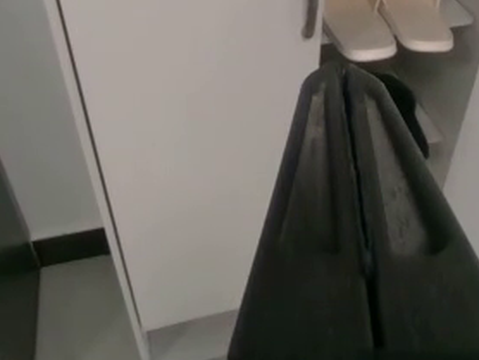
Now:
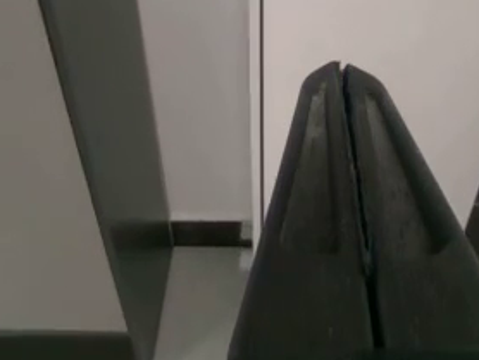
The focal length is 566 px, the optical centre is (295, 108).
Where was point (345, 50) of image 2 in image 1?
[155, 34]
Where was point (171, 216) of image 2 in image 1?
[31, 236]
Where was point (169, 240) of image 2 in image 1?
[34, 261]
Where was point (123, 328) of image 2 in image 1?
out of view
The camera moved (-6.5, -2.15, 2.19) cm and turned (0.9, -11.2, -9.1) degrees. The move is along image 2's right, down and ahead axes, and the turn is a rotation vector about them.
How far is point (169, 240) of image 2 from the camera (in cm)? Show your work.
Same point in image 1: (34, 261)
Lens distortion: small
With the camera's turn undone = (34, 261) rotated by (-0.9, 11.2, 9.1) degrees = (138, 228)
Parallax in x = 138 - 169 = -31 px
Pixels from centre = 138 - 295 = -157 px
Depth = (focal length * move right - pixels from centre * move ahead) / parallax = (566 * (-6.5) - (-157) * 2.19) / (-31) = (-3679 - (-343.83)) / (-31) = -3335.17 / (-31) = 107.6 cm
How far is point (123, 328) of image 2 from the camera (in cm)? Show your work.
Same point in image 1: out of view, so can't triangulate
Depth by eye: about 81.4 cm
